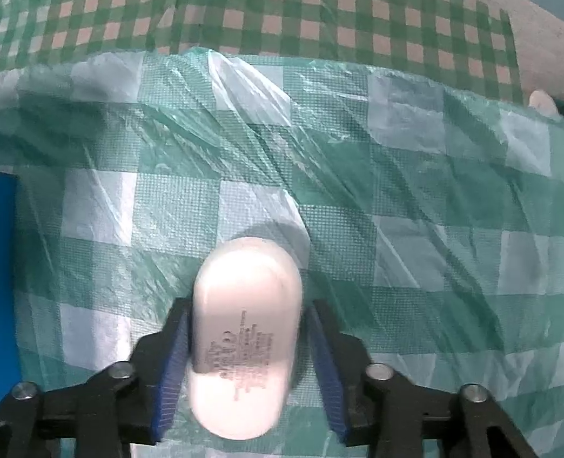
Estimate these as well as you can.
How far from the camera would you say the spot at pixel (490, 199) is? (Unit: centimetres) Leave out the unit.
13.0
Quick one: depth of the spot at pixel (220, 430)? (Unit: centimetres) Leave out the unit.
10.2
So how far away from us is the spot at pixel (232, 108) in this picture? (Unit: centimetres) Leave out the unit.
12.2
